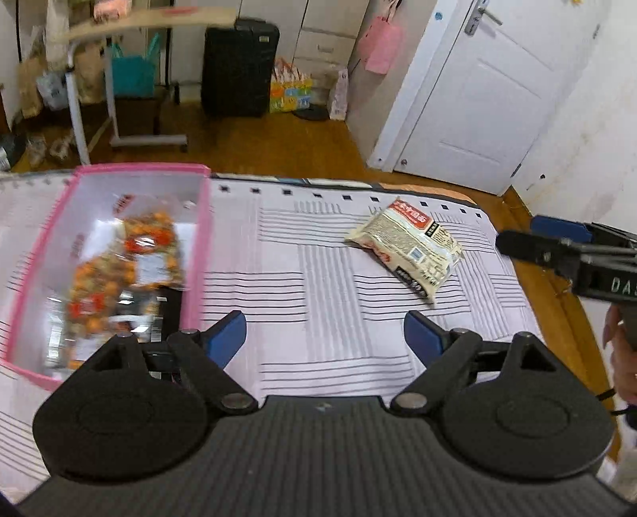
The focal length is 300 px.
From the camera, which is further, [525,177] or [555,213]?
[525,177]

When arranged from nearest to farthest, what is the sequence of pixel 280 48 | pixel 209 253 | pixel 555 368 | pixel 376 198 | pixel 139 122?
pixel 555 368 < pixel 209 253 < pixel 376 198 < pixel 139 122 < pixel 280 48

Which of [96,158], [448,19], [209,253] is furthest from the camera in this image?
[96,158]

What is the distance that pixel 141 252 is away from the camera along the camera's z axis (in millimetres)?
329

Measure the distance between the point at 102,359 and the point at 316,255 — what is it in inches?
14.85

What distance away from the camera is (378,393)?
0.326 metres

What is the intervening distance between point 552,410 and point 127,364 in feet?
0.369

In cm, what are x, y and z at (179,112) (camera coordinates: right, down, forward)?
(-78.1, -73.4, 138.3)

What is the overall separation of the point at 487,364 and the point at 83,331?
34.9 centimetres

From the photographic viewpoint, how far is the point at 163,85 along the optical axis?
1213 mm

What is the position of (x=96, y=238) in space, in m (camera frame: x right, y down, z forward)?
(-0.345, -0.011, 0.361)

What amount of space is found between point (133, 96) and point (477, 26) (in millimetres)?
1555

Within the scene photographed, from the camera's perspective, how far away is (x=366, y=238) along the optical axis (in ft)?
1.468

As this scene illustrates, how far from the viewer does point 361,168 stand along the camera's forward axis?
1.435 metres

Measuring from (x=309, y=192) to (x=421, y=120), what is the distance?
99.0 centimetres

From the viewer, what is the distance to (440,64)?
1.021m

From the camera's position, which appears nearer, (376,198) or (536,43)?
(376,198)

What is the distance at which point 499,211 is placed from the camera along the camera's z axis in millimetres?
1588

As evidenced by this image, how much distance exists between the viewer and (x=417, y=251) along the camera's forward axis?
1.434 feet

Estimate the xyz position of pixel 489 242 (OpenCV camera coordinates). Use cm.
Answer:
(36.0, -0.8, 57.3)

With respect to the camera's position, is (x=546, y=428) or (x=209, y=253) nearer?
(x=546, y=428)

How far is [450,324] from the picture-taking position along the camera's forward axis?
0.412 meters

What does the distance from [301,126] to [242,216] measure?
125.6 cm
